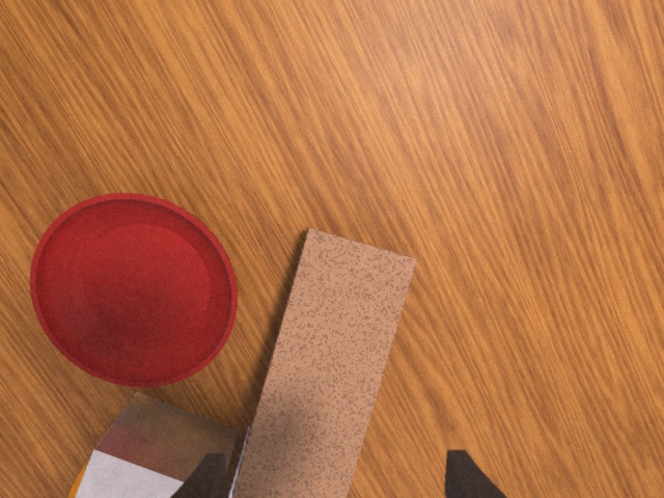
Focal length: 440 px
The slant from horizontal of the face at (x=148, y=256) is 0 deg.
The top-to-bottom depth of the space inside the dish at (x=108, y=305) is 2.0 centimetres.
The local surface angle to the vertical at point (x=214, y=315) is 56 deg.
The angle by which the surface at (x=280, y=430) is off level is 10 deg.
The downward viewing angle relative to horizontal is 77 deg.
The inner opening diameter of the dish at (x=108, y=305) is 12.3 centimetres.
